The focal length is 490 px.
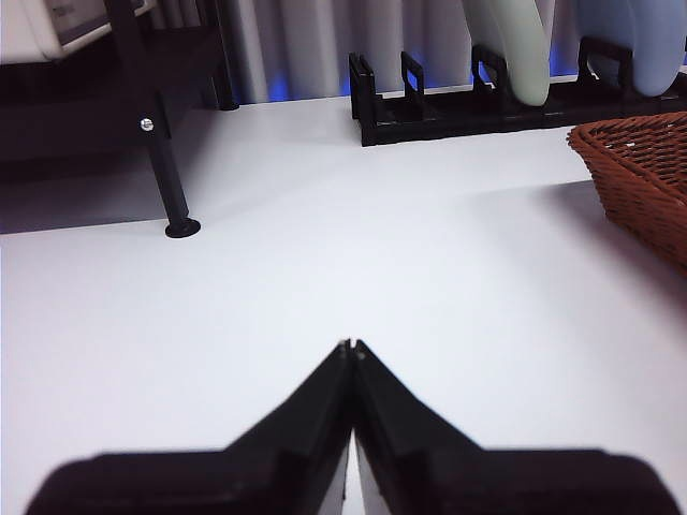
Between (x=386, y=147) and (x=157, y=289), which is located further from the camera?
(x=386, y=147)

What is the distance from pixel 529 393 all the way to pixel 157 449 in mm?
185

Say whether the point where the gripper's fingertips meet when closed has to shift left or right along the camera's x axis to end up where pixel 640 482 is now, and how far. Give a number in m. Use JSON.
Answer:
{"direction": "right", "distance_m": 0.030}

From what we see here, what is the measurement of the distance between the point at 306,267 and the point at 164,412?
0.141 m

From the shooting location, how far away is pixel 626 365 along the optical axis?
0.261m

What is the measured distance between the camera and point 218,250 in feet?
1.250

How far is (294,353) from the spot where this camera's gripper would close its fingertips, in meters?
0.163

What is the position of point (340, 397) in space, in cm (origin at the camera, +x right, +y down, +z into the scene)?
(-0.2, 2.9, 10.2)

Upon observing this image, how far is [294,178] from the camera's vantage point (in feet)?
1.605

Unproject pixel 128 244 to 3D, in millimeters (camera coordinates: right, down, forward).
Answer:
(-181, -11, 396)

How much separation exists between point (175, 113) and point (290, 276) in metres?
0.167

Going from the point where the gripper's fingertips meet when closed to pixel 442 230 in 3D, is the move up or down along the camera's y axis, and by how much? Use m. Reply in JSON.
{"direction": "up", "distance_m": 0.052}

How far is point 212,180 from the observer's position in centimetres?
49.4

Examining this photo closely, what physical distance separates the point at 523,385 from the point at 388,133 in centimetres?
37.0

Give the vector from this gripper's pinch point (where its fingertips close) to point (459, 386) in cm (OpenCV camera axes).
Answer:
(5.6, 3.8, 13.2)

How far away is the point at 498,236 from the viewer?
0.377 m

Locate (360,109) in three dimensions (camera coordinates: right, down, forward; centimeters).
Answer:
(1.0, -16.8, 55.1)

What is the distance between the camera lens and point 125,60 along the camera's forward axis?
0.319 meters

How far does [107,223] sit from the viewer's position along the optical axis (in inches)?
16.87

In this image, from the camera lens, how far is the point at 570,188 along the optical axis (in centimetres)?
43.8

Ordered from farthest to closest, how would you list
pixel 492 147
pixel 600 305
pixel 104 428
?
1. pixel 492 147
2. pixel 600 305
3. pixel 104 428

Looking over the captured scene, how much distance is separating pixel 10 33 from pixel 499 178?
0.398 metres

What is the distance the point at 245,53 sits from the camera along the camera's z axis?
69.6 centimetres

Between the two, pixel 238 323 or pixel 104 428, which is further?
pixel 238 323

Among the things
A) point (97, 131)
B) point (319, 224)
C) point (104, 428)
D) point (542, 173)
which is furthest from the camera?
point (542, 173)

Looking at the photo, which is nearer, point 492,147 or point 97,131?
point 97,131

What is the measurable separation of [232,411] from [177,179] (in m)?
0.208
